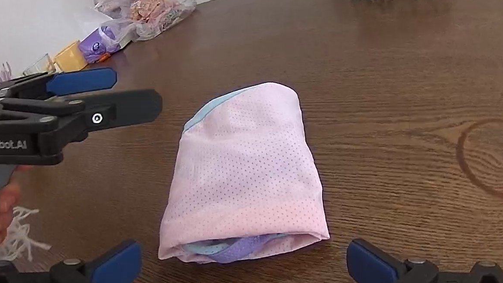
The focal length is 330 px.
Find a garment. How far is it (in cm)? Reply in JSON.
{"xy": [245, 190], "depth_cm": 19.3}
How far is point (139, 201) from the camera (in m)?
0.28
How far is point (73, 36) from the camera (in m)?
1.22
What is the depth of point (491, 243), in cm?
13.9
